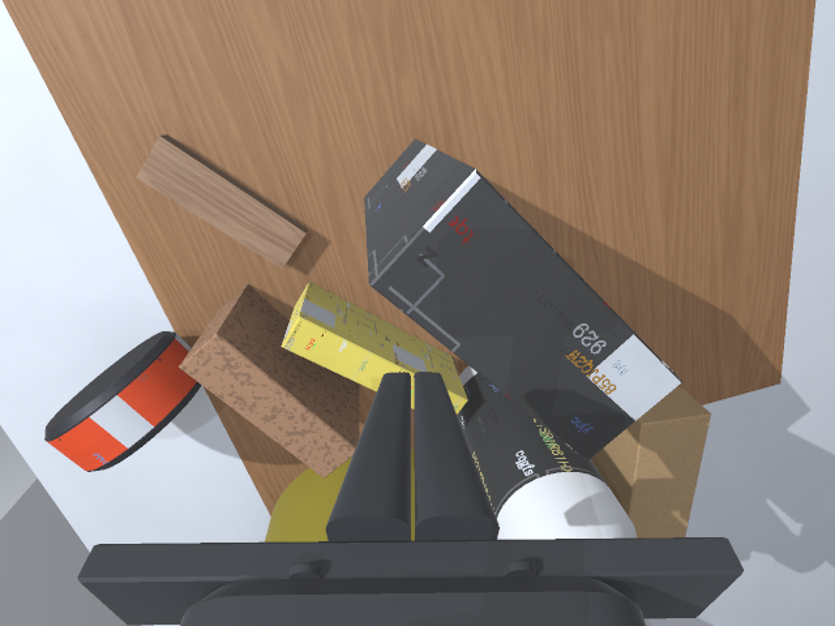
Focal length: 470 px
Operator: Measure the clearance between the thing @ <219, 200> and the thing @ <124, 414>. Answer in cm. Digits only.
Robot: 6.7
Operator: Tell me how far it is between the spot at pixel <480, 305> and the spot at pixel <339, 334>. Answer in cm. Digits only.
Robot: 13.1
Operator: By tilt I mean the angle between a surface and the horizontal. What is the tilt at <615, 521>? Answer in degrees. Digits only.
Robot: 65
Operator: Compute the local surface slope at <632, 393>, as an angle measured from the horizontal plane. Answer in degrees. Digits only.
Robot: 0
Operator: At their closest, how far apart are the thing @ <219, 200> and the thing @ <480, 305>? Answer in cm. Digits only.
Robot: 4.0
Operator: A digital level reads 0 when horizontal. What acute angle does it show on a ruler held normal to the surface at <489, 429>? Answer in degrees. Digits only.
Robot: 0
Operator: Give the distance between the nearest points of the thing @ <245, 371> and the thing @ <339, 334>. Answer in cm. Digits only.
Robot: 1.0
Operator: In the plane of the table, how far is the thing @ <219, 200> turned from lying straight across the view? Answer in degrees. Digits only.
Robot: 37
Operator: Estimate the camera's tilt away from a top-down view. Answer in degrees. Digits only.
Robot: 24
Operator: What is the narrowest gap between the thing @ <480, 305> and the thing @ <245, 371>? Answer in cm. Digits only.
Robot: 9.3
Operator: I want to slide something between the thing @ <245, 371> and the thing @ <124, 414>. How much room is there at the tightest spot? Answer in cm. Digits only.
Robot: 1.4
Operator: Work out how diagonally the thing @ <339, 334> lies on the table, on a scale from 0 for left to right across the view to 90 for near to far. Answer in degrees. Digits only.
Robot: 33
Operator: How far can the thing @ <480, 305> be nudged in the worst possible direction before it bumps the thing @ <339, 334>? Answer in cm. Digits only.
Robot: 4.5
